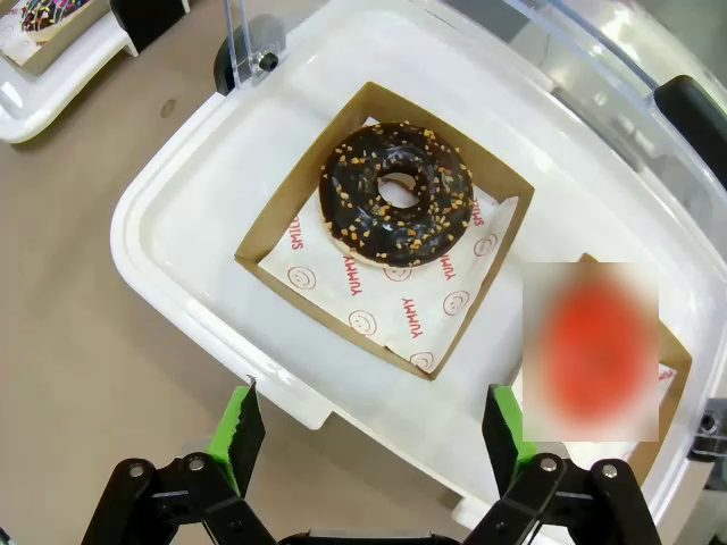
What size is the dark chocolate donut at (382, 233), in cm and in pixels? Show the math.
Actual size ≈ 8.9 cm
Opposite edges: (319, 194), (471, 194)
Size in the image = 471 - 319 = 152 px
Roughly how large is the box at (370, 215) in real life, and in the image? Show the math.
Actual size ≈ 13.2 cm
Opposite edges: (295, 167), (487, 289)
Size in the image = sqrt((487 - 295)^2 + (289 - 167)^2) = 227 px
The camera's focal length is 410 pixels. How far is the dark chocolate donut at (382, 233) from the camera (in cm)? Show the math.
Depth = focal length * actual size / size in the image = 410 * 8.9 / 152 = 24.0 cm
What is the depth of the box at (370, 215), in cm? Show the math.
Depth = focal length * actual size / size in the image = 410 * 13.2 / 227 = 23.8 cm
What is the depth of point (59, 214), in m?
0.236
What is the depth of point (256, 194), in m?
0.246
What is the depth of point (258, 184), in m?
0.247
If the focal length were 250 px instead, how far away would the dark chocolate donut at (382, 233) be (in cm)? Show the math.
Depth = focal length * actual size / size in the image = 250 * 8.9 / 152 = 14.6 cm
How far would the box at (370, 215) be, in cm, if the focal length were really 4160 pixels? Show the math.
Depth = focal length * actual size / size in the image = 4160 * 13.2 / 227 = 241.9 cm
